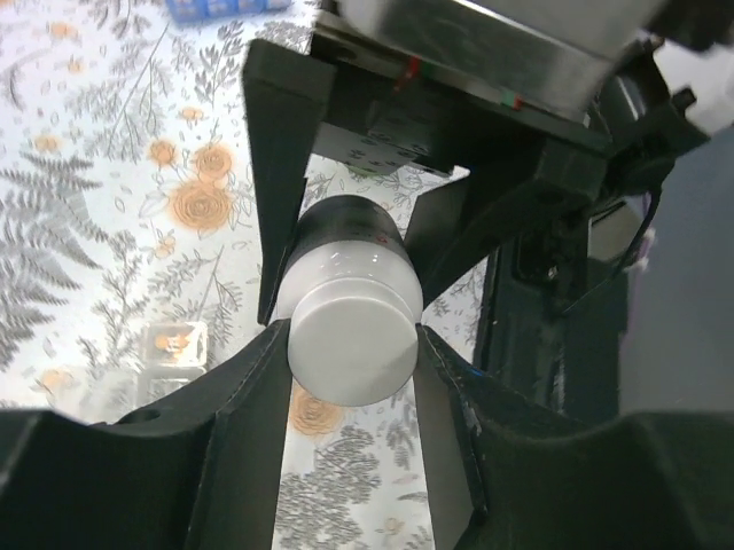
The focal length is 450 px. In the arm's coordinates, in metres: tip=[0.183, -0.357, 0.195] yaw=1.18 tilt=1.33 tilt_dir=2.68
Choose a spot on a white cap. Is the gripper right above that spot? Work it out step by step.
White cap: at (352, 340)
Going straight down, the gripper lands at: (353, 333)
Error right in the image ≈ -0.005 m
Error up in the image ≈ -0.009 m
Image right, in the arm's axes = (cos(yaw), sin(yaw)) = (cos(1.18), sin(1.18)) = (0.381, 0.925)
Image up, in the arm's axes = (-sin(yaw), cos(yaw)) = (-0.925, 0.381)
Move = error right · image right + error up · image up = -0.005 · (0.381, 0.925) + (-0.009) · (-0.925, 0.381) = (0.006, -0.008) m
New position = tip + move = (0.183, -0.357) + (0.006, -0.008) = (0.189, -0.365) m
Length of the move = √(0.006² + (-0.008)²) = 0.010 m
Lined up (within 0.02 m)? 0.010 < 0.02, so yes
